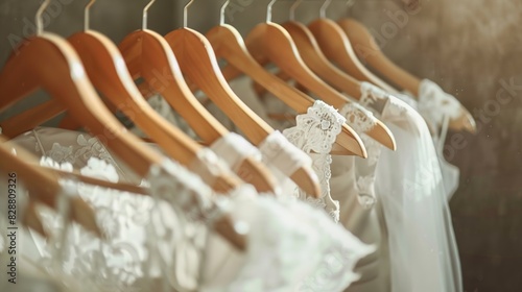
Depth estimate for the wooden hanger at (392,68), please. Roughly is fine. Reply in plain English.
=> That's 117 cm.
